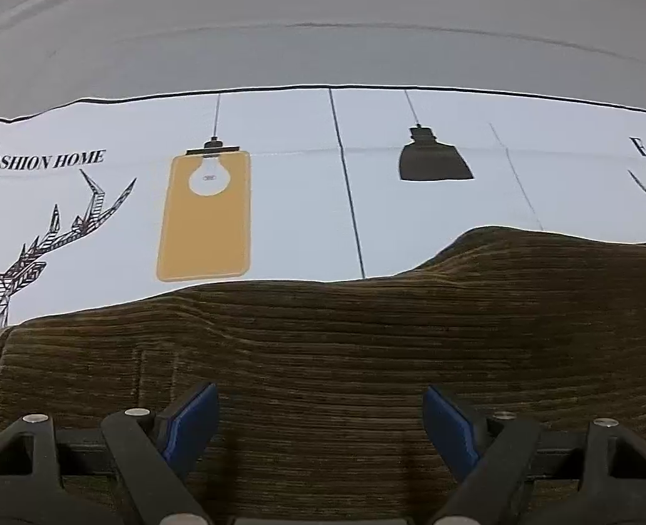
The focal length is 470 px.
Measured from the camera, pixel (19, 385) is 18.0 centimeters away.
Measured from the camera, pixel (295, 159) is 33.5 centimeters away.
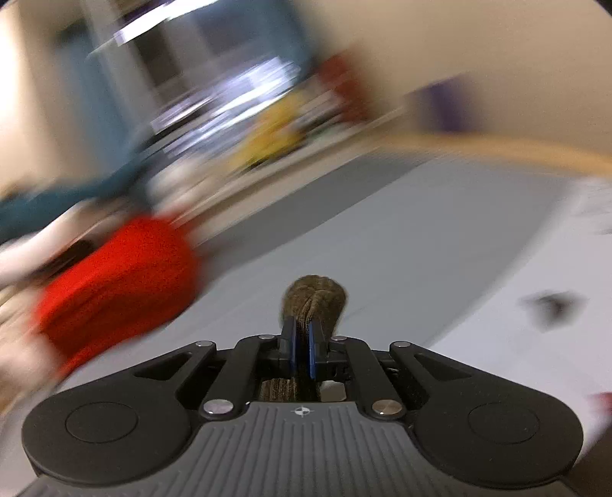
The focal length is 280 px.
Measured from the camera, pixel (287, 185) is 119.9 centimeters away.
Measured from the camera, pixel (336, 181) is 105.9 centimeters away.
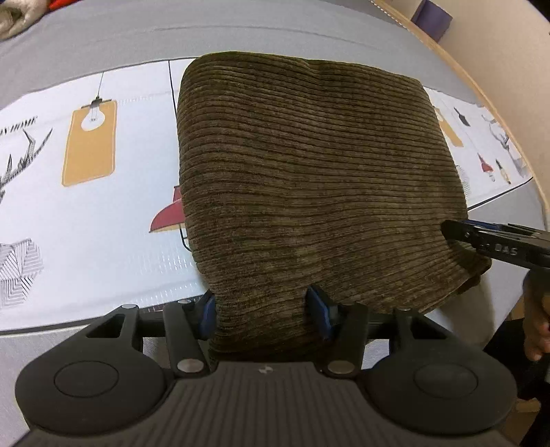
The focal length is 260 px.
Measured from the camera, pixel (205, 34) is 32.7 centimeters away.
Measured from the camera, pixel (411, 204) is 21.9 centimeters away.
